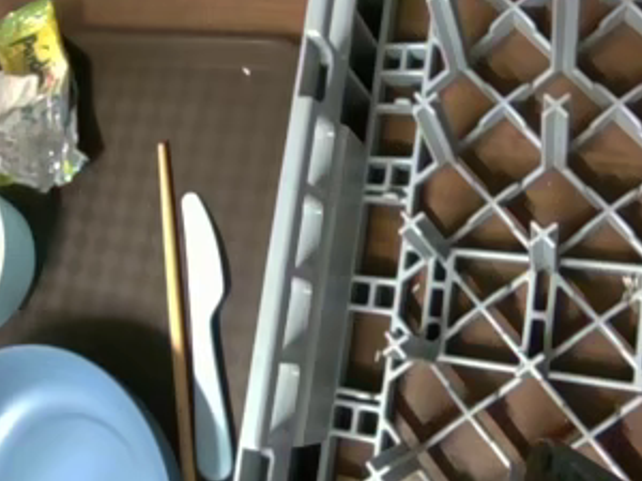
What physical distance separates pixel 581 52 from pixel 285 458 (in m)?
0.25

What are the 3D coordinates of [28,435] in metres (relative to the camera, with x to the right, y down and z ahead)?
(-0.190, 0.127, 0.433)

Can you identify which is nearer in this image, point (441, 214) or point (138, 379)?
point (441, 214)

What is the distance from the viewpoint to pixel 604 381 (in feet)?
1.11

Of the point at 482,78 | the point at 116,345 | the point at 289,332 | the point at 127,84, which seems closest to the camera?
the point at 289,332

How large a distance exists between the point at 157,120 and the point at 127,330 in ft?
0.46

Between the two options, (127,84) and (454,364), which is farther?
(127,84)

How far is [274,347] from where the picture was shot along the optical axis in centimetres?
30.3

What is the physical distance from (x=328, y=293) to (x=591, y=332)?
0.13 m

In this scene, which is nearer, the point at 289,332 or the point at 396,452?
the point at 289,332

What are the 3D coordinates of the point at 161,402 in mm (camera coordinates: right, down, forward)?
(-97, 99, 414)

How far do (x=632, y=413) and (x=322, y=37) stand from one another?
228 millimetres

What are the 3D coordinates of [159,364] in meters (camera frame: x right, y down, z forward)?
(-0.100, 0.076, 0.419)

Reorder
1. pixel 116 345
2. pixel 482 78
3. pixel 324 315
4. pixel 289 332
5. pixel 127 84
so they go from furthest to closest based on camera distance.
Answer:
1. pixel 127 84
2. pixel 116 345
3. pixel 482 78
4. pixel 324 315
5. pixel 289 332

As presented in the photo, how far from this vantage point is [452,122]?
393 mm

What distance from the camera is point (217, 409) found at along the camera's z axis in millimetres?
398

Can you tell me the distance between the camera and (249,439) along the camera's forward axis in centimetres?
29.6

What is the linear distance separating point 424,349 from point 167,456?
151mm

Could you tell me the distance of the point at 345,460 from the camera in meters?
0.37

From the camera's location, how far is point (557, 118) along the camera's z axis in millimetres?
310

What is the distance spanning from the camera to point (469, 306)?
367 mm

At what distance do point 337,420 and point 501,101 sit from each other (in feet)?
0.62

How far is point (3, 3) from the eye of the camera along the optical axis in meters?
0.52
